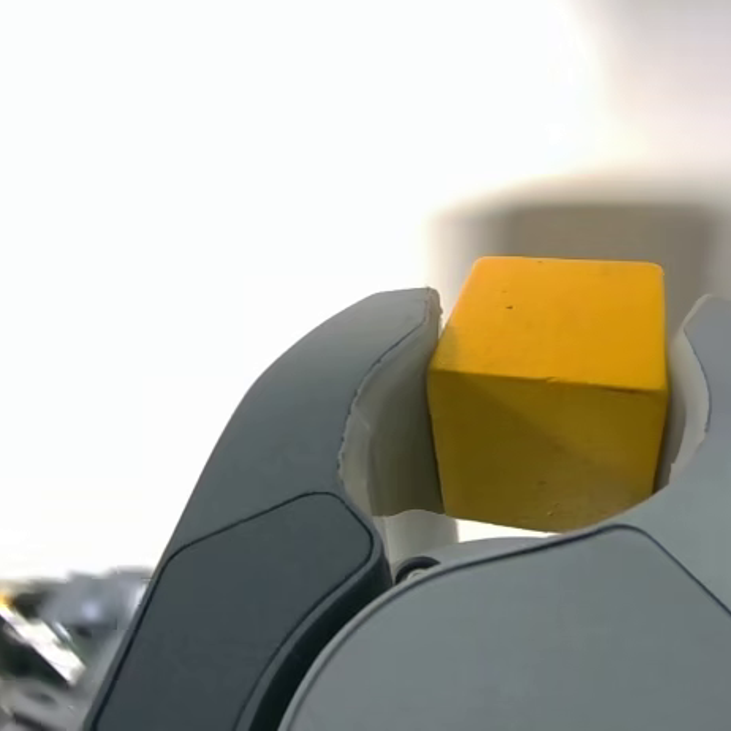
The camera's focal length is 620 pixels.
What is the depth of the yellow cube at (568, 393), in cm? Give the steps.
Actual span ~ 3.9 cm
Opposite edges: (427, 393), (668, 393)
Span in the image = 668 - 427 = 241 px
Distance = focal length * actual span / span in the image = 620 * 3.9 / 241 = 10.0 cm
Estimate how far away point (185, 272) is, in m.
0.216
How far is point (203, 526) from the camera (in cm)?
7.3
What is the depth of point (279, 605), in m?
0.064
